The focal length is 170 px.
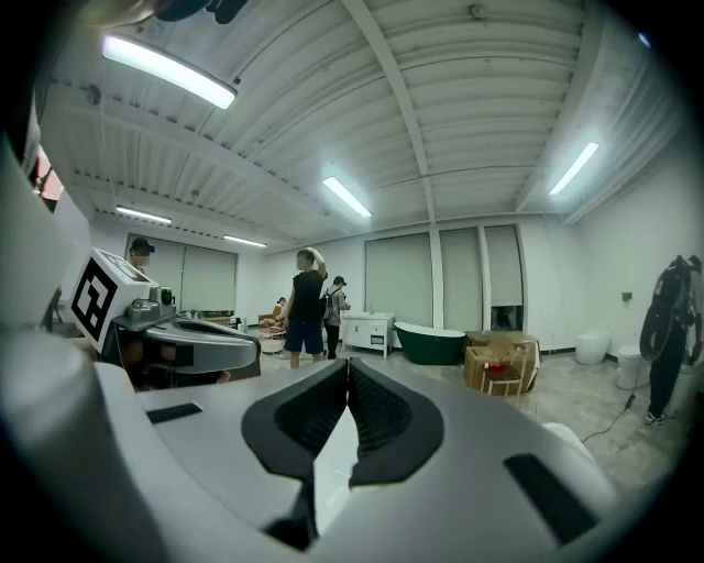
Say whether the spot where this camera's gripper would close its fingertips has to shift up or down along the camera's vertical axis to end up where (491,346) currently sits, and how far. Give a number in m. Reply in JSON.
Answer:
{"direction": "down", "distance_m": 0.895}

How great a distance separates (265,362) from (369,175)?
3553 millimetres

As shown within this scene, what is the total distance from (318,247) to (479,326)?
14.388 feet

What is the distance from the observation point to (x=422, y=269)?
3390 millimetres

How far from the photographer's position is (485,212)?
8.297ft

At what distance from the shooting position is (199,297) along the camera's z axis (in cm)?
405.3

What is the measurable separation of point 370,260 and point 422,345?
88.72 inches

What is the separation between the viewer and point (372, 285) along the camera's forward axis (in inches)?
153.61

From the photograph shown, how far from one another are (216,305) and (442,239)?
6.693 metres

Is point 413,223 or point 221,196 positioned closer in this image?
point 221,196

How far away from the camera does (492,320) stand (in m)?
2.625

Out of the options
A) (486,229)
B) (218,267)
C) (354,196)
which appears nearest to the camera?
(354,196)

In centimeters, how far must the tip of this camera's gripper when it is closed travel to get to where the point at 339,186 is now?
215.6

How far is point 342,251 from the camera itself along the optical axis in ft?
14.109

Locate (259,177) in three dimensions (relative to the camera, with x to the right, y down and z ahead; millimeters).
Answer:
(-1237, -1335, 1827)

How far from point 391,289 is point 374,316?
729mm

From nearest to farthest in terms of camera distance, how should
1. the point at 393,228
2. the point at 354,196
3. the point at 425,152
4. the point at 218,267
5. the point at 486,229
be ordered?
the point at 425,152 < the point at 354,196 < the point at 486,229 < the point at 393,228 < the point at 218,267

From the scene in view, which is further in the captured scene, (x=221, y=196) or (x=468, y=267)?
(x=468, y=267)

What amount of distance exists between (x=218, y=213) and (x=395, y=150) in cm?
360.8

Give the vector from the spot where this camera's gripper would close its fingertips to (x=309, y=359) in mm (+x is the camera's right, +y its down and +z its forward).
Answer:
(-817, 1501, 2845)

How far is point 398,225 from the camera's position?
3.435 metres

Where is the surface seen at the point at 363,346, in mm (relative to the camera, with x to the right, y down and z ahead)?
(227, 1416, 3264)

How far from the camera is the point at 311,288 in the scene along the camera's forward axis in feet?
5.587

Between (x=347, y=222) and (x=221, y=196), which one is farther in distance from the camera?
(x=347, y=222)

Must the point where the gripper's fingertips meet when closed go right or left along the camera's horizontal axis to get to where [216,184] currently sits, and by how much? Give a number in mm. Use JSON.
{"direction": "left", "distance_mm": 2139}

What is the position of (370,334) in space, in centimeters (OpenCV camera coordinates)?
(35.4, 113.8, 322.3)

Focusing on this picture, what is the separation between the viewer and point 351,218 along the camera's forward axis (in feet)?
11.604
